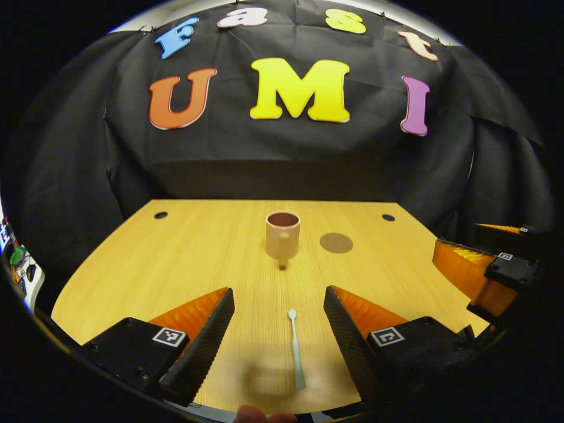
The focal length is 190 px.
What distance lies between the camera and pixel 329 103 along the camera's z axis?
0.518 meters

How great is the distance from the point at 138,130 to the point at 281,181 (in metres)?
0.618

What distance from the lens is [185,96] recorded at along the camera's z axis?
0.477 meters

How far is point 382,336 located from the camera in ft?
0.200

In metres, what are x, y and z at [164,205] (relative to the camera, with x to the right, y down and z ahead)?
(-0.439, -0.029, 0.606)

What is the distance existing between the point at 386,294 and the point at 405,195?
54.8 cm

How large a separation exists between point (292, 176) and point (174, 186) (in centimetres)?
44.2

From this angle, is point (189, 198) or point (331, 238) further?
point (189, 198)

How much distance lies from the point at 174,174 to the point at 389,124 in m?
0.819

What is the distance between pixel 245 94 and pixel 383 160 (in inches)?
21.85

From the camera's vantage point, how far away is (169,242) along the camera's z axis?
1.359ft

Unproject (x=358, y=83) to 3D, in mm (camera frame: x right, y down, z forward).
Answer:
(267, -520, 476)

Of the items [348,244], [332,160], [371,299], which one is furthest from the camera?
[332,160]

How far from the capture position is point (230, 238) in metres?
0.452

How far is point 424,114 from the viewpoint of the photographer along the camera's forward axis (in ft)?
1.608

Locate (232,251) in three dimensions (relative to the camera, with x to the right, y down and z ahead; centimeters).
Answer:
(-11.3, 10.2, 40.7)

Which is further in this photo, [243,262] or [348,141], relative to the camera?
[348,141]

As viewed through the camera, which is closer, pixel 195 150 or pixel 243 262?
pixel 243 262

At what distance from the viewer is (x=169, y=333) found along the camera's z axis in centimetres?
6.1

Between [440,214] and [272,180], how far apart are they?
76.7 cm

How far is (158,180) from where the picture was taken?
601mm

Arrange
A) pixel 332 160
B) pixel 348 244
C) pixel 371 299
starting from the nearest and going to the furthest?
pixel 371 299 < pixel 348 244 < pixel 332 160

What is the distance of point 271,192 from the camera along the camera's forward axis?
66.3 cm
